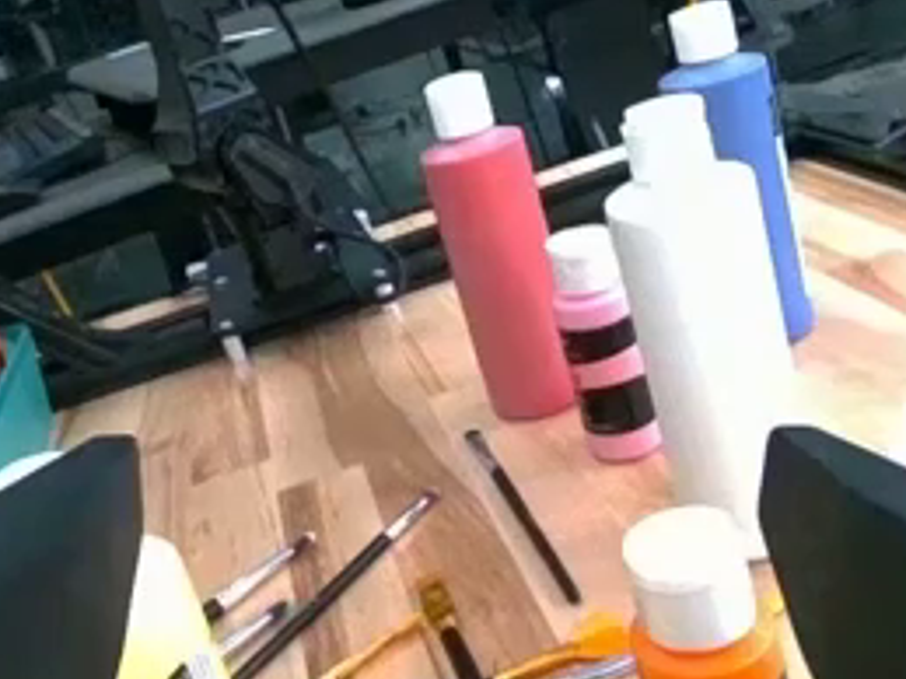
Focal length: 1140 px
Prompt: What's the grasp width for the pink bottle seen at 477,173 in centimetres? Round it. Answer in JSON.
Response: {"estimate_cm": 5}

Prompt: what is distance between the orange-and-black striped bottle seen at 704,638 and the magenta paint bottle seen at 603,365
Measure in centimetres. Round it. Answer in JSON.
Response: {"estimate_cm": 23}

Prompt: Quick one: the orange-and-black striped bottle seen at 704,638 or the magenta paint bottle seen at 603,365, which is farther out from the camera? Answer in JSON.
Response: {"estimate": "magenta paint bottle"}

